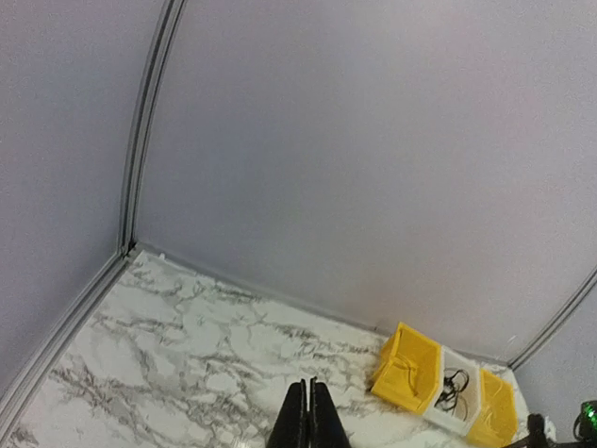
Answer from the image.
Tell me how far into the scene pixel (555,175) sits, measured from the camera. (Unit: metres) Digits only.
0.536
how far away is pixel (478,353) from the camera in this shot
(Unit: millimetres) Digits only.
795
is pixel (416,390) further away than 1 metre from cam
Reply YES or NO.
NO.
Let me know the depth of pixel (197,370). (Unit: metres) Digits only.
0.481
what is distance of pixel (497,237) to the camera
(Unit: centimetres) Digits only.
61.8
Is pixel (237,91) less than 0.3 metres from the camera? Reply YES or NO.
NO.
